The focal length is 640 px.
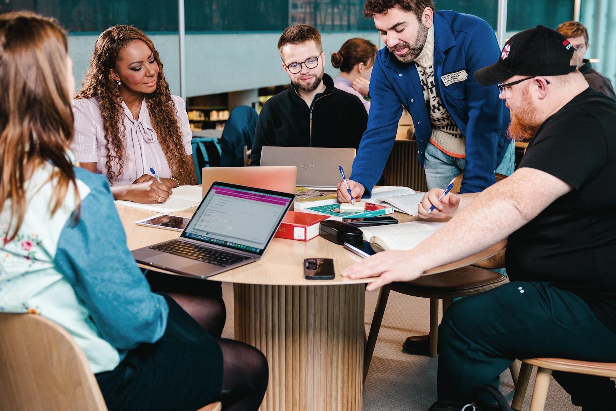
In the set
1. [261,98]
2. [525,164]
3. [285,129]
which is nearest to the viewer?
[525,164]

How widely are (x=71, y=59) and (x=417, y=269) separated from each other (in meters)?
0.91

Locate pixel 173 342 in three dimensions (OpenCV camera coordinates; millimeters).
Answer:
(-294, 300, 1400)

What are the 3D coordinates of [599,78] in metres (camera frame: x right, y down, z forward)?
(2.23, -0.97, 4.92)

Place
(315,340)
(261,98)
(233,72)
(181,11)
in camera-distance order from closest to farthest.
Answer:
(315,340) → (181,11) → (233,72) → (261,98)

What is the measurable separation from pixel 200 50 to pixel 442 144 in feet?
15.1

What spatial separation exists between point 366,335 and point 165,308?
6.20 feet

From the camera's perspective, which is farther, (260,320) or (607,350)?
(260,320)

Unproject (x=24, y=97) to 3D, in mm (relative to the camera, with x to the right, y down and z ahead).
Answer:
(-509, -194, 1148)

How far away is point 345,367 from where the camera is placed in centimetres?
203

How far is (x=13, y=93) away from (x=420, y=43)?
174 centimetres

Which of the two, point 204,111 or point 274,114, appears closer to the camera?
point 274,114

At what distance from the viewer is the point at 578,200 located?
161 centimetres

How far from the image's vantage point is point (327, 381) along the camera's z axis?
2.01 meters

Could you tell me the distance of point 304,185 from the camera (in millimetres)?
2573

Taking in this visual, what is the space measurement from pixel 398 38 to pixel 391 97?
312mm

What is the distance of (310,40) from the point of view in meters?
2.90

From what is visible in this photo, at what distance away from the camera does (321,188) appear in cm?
254

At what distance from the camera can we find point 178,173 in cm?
275

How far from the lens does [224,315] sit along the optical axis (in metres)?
2.02

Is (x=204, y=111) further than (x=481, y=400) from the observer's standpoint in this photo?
Yes

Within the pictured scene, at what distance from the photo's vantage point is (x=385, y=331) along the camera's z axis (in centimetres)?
316

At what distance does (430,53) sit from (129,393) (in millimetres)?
1828
